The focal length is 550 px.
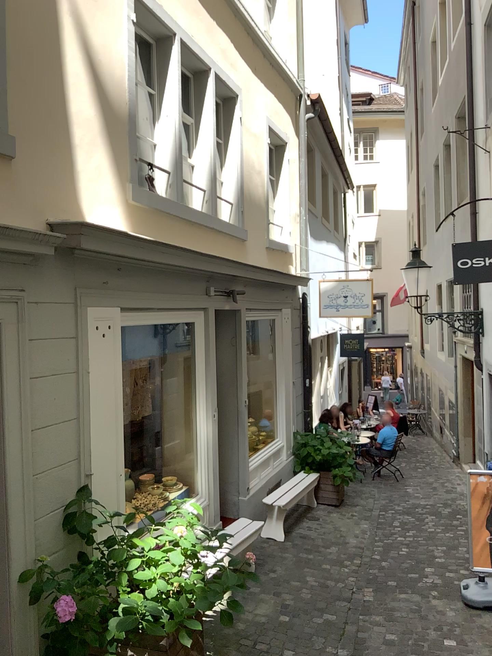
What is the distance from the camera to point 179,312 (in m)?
4.91

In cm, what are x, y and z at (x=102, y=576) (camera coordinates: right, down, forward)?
(-85, 147, 321)

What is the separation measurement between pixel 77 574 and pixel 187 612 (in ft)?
2.29

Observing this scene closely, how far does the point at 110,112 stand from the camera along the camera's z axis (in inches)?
159

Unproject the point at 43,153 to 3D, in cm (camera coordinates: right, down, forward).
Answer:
(-124, -105, 333)

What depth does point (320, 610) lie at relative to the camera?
4594 millimetres

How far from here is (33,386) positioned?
3.23 metres

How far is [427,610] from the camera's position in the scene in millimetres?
4590

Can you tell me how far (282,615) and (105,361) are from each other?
2560 millimetres

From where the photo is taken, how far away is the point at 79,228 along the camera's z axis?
3.41 metres

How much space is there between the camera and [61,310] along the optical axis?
11.4 feet

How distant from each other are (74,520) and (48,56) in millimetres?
2887

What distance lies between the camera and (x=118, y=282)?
13.5 feet

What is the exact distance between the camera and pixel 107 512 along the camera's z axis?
361cm

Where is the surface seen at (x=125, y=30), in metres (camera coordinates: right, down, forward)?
(-0.94, -2.28, 4.22)

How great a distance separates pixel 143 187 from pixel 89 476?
90.5 inches

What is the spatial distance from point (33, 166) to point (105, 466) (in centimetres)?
209
